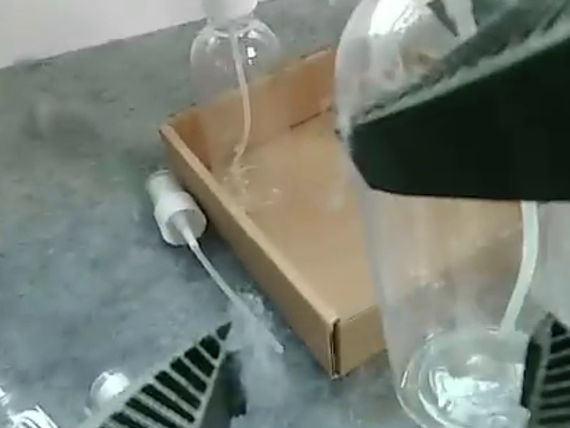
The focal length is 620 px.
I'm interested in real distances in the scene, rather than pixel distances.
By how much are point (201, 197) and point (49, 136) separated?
129 millimetres

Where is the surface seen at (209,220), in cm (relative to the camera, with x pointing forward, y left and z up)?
(32.5, 3.9, -0.4)

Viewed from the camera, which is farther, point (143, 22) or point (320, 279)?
point (143, 22)

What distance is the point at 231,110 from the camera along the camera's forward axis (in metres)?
0.292

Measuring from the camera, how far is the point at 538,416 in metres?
0.094

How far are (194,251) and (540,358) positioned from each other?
0.717 ft

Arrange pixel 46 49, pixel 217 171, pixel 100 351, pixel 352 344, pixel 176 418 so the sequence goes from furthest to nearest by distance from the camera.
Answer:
pixel 46 49, pixel 217 171, pixel 100 351, pixel 352 344, pixel 176 418

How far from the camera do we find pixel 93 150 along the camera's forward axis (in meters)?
0.372

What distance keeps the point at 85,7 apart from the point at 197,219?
0.699 feet

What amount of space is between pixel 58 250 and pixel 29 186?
0.056 meters

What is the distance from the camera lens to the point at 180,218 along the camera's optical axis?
305 millimetres

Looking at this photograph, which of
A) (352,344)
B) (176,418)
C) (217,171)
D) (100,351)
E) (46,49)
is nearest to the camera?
(176,418)

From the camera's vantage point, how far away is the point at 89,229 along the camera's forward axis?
329mm

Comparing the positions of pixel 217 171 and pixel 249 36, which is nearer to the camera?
pixel 249 36

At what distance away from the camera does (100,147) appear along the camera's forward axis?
14.70 inches

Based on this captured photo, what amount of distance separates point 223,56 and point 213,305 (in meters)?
0.112

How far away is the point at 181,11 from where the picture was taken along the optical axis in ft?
1.489

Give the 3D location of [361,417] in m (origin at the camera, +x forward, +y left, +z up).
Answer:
(0.248, -0.031, -0.082)

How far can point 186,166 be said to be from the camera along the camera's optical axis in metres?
0.313

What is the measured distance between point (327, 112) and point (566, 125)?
0.309 m

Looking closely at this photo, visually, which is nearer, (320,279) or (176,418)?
(176,418)

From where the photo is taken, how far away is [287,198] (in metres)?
0.329

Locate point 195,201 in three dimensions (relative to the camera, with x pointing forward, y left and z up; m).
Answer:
(0.327, 0.047, 0.007)
